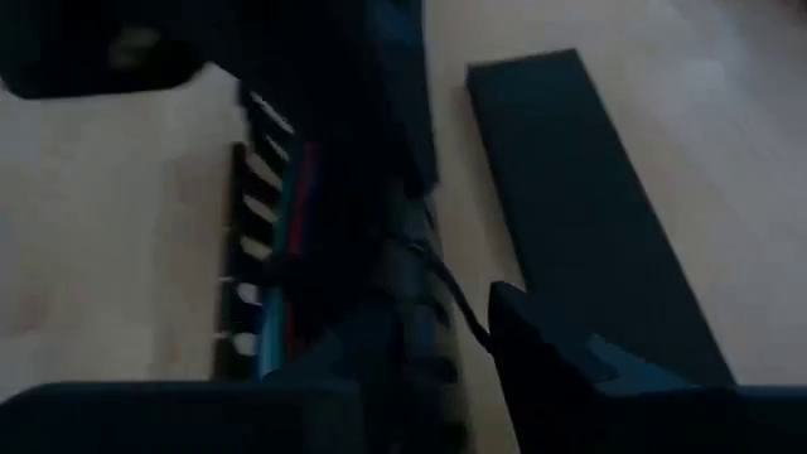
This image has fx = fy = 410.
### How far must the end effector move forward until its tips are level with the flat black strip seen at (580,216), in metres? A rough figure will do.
0.05 metres

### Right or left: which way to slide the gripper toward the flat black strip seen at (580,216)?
Right

